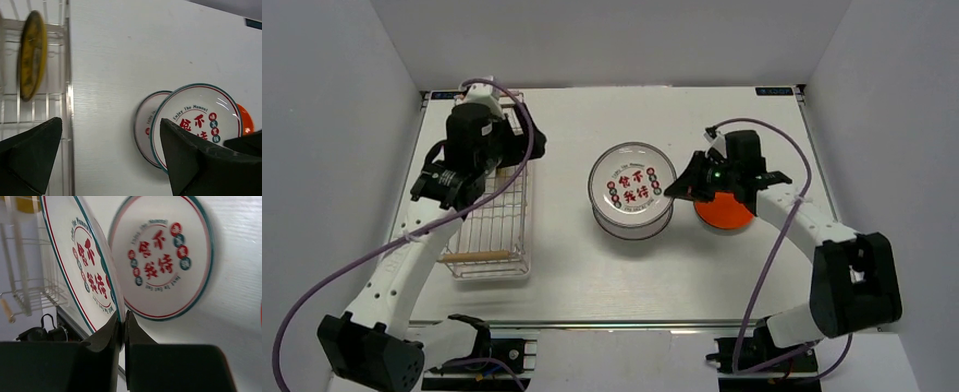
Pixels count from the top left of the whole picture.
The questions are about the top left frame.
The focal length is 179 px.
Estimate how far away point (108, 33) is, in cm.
46.7
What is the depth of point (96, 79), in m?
0.435
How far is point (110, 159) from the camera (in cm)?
41.2
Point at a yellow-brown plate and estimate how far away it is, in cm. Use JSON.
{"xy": [31, 55], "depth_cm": 33.7}
